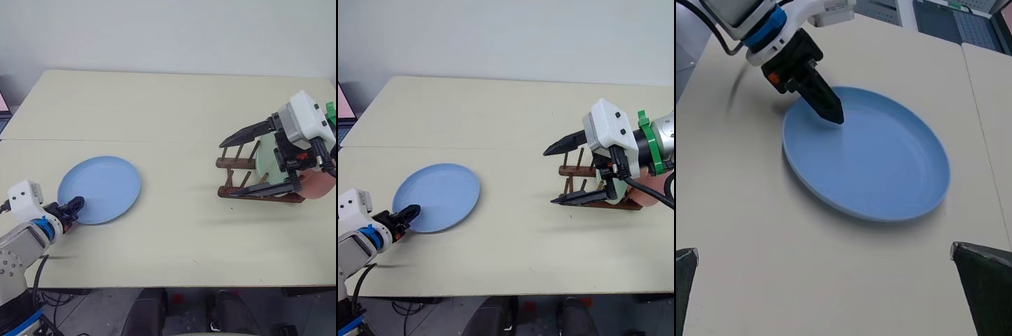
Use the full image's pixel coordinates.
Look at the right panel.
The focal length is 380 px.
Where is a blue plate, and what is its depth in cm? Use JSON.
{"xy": [867, 153], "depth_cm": 41.2}
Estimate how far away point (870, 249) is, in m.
0.35
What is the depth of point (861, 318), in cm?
31.0
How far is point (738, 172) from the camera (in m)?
0.38
